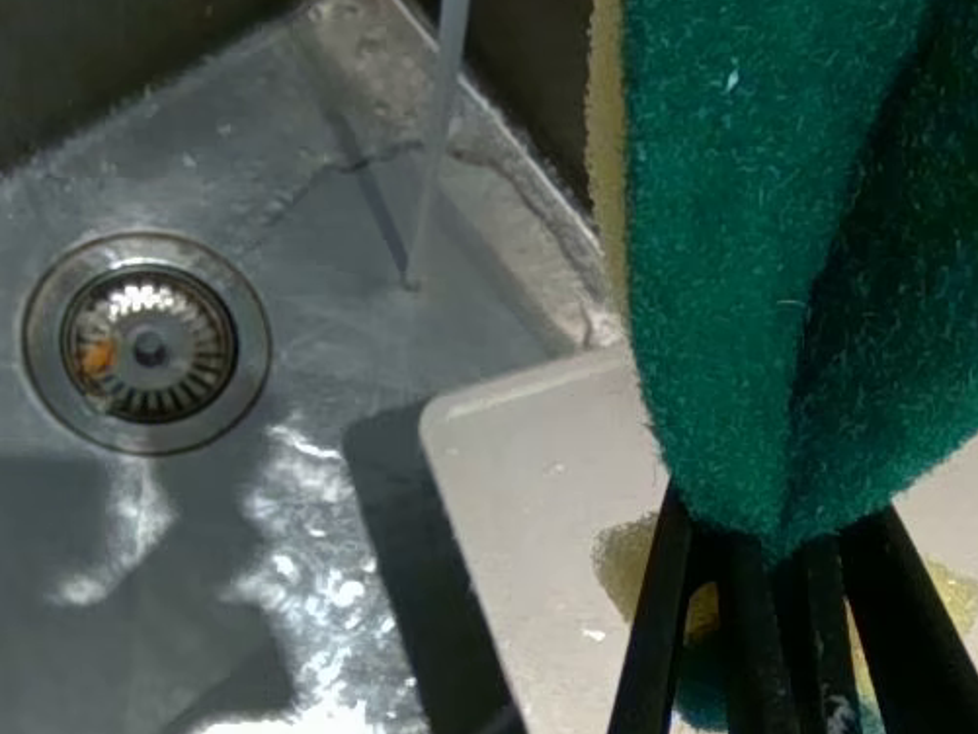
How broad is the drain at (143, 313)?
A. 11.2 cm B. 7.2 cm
A. 11.2 cm
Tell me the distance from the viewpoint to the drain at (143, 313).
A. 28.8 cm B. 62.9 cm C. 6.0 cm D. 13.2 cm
B. 62.9 cm
